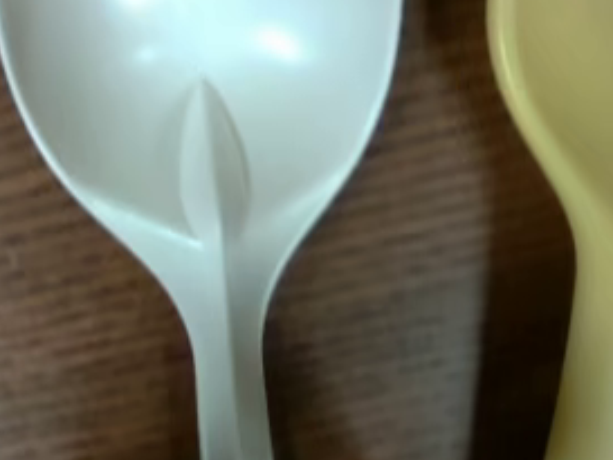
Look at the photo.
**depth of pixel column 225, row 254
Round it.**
About 3 inches

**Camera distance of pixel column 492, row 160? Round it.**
About 3 inches

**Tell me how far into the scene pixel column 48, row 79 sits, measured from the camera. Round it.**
About 3 inches

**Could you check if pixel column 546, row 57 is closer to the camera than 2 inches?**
No

